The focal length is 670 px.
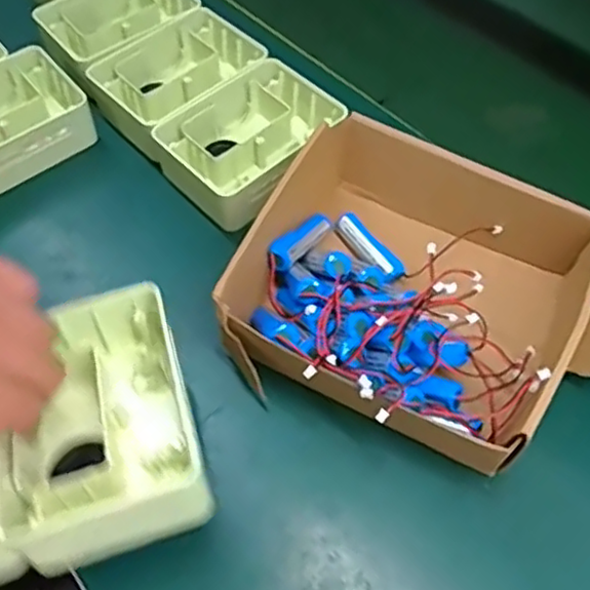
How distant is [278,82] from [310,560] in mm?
406

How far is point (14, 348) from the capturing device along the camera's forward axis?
325 millimetres

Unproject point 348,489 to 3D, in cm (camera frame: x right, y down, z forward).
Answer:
(3.4, 12.6, 44.0)

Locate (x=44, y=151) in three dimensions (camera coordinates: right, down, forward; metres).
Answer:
(-0.223, -0.128, 0.586)

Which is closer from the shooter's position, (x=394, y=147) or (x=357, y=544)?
(x=357, y=544)

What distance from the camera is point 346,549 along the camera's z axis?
1.390ft

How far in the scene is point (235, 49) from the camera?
2.093 ft

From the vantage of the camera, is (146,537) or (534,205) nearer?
(146,537)

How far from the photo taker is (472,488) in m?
0.436

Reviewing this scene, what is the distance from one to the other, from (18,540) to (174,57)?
1.602 feet

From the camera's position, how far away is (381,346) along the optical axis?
444 mm

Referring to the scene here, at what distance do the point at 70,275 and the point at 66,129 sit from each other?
0.150 m

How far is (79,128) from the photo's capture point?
0.595 meters

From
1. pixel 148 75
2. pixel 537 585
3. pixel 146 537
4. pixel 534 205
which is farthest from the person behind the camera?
pixel 148 75

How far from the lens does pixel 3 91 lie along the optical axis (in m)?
0.622

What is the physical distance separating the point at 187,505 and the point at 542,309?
293mm

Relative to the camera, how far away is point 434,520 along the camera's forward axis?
1.401 feet

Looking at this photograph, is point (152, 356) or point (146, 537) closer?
point (146, 537)

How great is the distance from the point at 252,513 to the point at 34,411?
0.516ft

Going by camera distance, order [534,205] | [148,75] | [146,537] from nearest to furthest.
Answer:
[146,537]
[534,205]
[148,75]

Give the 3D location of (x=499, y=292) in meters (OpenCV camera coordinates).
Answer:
(0.150, -0.002, 0.499)

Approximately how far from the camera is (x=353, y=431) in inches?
17.99

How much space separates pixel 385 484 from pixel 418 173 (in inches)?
8.86
